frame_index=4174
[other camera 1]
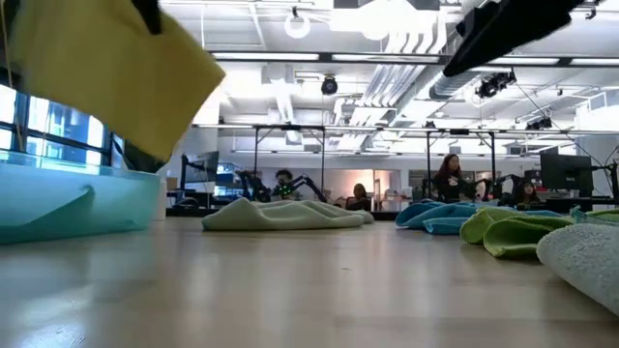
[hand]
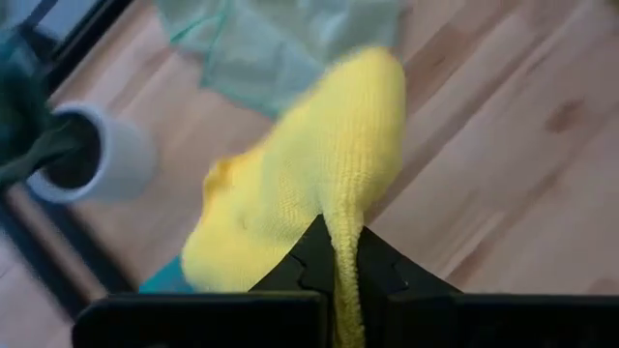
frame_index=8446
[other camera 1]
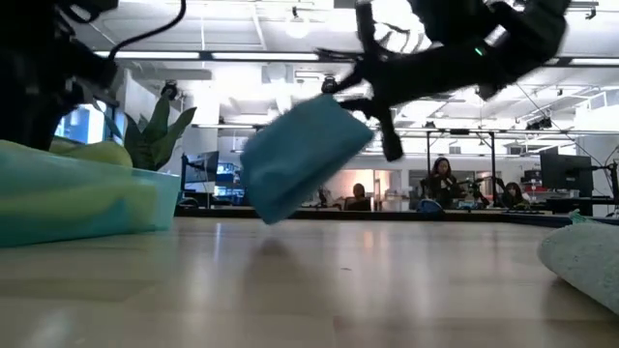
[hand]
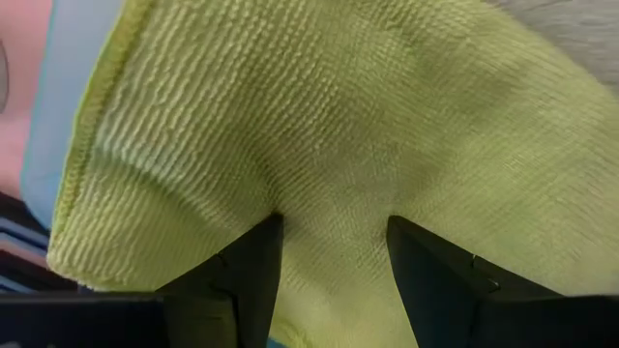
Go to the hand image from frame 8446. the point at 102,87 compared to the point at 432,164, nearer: The point at 102,87
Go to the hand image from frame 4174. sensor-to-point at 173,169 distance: 363 mm
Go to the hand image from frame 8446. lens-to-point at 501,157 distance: 100 mm
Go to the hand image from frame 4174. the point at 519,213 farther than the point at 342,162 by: 201 mm
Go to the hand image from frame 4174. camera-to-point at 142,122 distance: 375 mm
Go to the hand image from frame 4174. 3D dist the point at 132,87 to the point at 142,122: 47 mm
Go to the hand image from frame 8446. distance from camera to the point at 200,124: 86 mm
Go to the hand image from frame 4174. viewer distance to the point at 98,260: 363 mm
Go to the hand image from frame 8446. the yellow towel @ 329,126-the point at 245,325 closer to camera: The point at 245,325
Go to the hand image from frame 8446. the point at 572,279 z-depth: 112 mm
